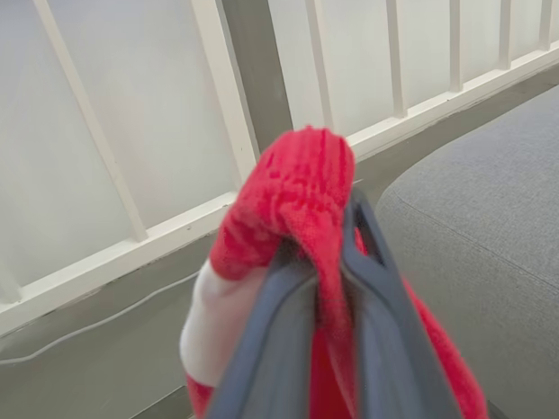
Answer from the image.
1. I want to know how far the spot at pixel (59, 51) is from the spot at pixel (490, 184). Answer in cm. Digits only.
57.6
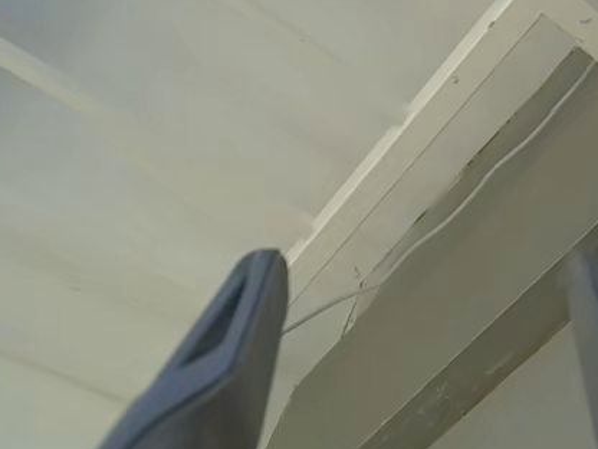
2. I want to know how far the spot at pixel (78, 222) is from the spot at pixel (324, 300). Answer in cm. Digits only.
39.0
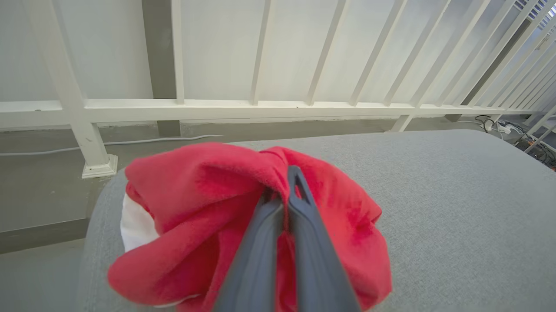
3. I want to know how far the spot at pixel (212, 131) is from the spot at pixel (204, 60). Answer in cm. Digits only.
23.3
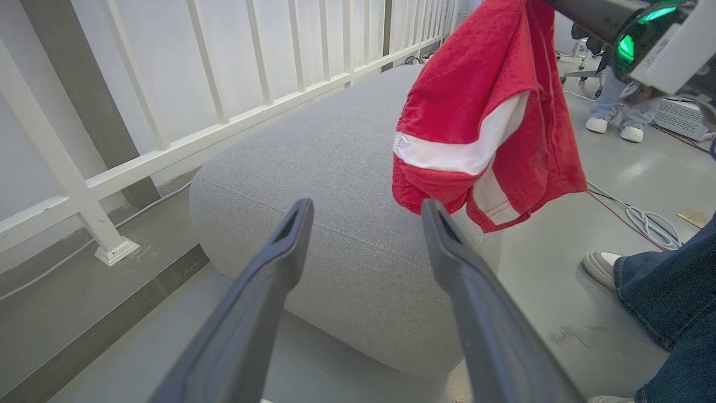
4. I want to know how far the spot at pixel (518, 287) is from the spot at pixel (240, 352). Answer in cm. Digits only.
78.0
